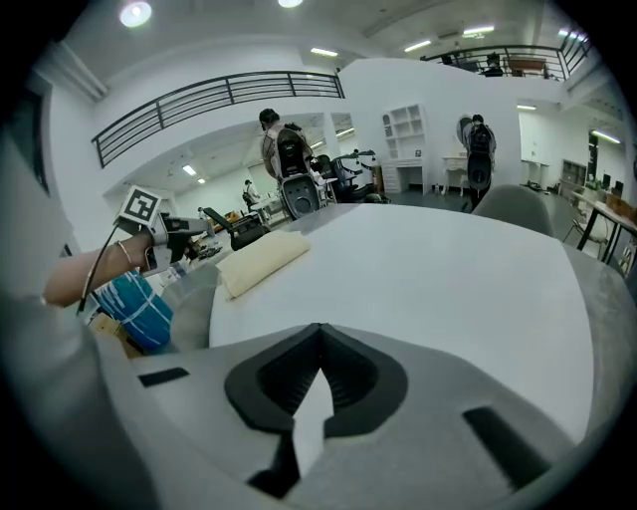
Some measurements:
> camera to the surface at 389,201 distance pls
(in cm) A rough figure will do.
About 269 cm
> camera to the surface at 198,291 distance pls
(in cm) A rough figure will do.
About 35 cm
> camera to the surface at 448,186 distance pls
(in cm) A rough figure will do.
About 245 cm
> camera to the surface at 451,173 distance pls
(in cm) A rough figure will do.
About 230 cm
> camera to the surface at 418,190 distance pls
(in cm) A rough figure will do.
About 302 cm
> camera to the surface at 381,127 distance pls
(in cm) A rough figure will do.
About 294 cm
